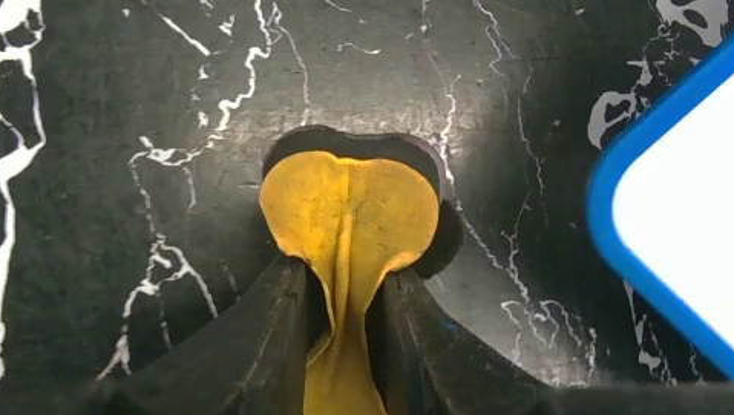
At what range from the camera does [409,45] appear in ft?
0.683

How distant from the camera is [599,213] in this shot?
0.481 ft

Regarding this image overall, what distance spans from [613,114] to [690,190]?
0.085 metres

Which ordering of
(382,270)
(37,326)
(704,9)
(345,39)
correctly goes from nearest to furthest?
(382,270)
(37,326)
(345,39)
(704,9)

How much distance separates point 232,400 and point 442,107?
0.499 ft

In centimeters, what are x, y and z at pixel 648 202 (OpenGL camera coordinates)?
(6.0, 0.1, -14.3)

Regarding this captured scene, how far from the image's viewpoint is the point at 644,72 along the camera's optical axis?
22.3 centimetres

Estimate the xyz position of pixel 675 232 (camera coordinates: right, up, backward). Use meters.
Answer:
(0.067, -0.005, -0.144)

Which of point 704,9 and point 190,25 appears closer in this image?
point 190,25

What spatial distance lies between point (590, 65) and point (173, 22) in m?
0.134

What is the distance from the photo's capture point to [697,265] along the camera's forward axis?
0.479 feet

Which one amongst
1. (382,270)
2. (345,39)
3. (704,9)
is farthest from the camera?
(704,9)

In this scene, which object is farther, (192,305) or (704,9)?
(704,9)

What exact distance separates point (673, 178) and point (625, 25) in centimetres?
10.2

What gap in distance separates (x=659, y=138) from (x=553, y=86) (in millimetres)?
82

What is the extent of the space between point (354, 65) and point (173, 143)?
0.060 m

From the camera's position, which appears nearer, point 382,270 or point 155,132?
point 382,270

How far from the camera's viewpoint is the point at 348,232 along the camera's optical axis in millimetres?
129

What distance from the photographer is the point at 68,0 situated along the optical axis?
190mm

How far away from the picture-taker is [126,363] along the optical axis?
0.618 ft

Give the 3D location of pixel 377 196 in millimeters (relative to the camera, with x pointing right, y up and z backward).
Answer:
(2, 2, -131)

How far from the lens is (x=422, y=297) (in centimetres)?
11.6

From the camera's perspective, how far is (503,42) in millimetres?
214
